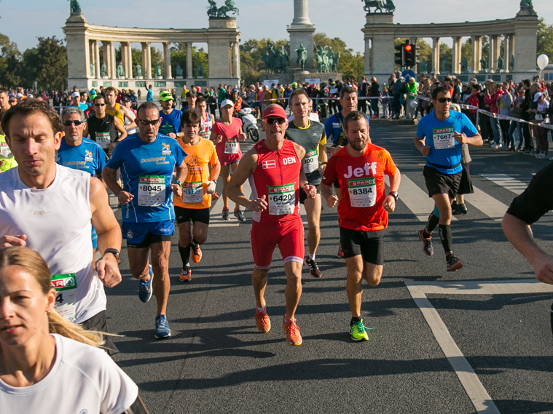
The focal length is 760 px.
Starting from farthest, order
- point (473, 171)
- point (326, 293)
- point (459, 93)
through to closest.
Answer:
point (459, 93) → point (473, 171) → point (326, 293)

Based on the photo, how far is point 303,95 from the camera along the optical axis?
24.0 feet

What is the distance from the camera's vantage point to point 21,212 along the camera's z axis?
3544 mm

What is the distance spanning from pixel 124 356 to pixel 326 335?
1.68m

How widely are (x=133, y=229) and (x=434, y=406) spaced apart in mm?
3245

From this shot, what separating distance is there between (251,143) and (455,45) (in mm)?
55782

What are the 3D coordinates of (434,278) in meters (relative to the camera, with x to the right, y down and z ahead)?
(1.73, 0.78, 8.34)

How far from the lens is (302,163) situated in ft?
22.5

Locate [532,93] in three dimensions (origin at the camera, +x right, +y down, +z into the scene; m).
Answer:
(7.92, -3.52, 23.47)

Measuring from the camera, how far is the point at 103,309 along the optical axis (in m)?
4.11

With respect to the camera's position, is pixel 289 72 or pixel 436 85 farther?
pixel 289 72

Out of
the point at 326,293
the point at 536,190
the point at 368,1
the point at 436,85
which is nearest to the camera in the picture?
the point at 536,190

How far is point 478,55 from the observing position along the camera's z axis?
7523 cm

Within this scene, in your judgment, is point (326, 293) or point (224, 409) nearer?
point (224, 409)

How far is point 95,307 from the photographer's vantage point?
3965 millimetres

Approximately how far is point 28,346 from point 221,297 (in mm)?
5718

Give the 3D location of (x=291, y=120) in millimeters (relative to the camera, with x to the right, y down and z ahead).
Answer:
(166, -926, 8162)

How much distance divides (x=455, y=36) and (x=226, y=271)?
64.6 meters

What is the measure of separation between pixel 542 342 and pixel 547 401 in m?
1.27

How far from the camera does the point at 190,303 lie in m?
7.71

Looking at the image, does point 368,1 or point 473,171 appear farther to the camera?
point 368,1

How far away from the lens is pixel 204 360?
5.96 meters

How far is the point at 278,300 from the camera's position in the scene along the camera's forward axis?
773 cm
